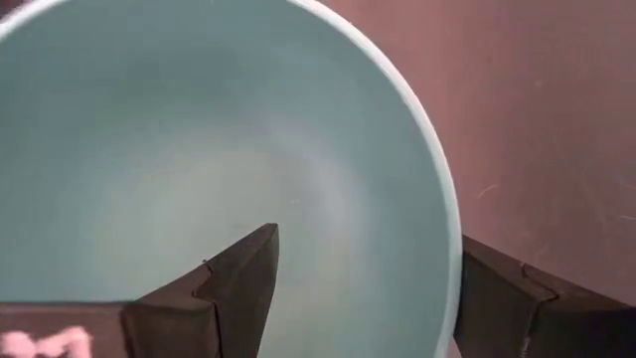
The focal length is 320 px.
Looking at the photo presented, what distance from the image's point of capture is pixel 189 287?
0.062m

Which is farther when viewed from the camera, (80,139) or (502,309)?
(80,139)

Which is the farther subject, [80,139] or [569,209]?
[569,209]

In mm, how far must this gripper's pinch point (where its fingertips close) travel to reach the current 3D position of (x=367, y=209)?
19

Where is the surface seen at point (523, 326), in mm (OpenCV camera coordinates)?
(39, 28, 61)

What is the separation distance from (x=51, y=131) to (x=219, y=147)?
0.058m

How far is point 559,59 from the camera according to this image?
195mm

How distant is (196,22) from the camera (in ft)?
0.318

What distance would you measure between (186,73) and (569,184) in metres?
0.226

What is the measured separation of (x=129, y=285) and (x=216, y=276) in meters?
0.103

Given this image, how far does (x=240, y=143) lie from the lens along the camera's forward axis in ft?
0.459

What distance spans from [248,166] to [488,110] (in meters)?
0.153

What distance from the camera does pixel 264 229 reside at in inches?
3.86

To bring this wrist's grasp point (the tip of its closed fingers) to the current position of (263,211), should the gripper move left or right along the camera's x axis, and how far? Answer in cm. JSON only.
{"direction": "left", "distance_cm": 3.6}

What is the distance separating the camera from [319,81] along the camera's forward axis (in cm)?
10.2

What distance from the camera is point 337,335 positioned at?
12.5cm

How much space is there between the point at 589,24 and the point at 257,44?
0.212 meters

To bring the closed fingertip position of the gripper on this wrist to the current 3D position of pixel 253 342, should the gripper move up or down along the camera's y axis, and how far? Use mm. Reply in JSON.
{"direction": "down", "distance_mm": 22}

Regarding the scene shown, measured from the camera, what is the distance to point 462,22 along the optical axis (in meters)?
0.198

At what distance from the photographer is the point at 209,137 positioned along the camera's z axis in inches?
5.42

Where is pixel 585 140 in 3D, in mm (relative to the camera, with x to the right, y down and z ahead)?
(166, -25, 197)

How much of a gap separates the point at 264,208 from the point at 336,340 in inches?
2.53

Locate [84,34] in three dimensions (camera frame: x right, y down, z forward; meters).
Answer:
(-0.069, -0.043, 0.093)

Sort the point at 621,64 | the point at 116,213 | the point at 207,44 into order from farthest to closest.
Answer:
the point at 621,64 → the point at 116,213 → the point at 207,44

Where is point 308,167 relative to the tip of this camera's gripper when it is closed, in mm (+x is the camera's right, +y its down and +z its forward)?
(-15, -25, 30)

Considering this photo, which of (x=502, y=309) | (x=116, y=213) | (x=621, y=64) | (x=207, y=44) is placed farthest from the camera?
(x=621, y=64)

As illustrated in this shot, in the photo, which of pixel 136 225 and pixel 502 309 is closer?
pixel 502 309
